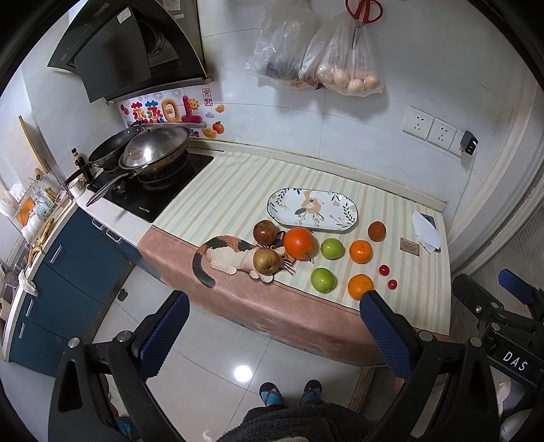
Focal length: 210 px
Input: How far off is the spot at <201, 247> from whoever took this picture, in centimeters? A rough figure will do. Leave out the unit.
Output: 57
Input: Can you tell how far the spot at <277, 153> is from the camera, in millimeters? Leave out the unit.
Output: 785
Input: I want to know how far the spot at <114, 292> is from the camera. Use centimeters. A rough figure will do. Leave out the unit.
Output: 119
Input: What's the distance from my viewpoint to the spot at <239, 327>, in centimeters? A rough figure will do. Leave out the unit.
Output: 113
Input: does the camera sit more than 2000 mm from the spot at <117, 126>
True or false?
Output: False
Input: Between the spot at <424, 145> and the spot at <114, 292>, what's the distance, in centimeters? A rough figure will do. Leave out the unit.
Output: 196
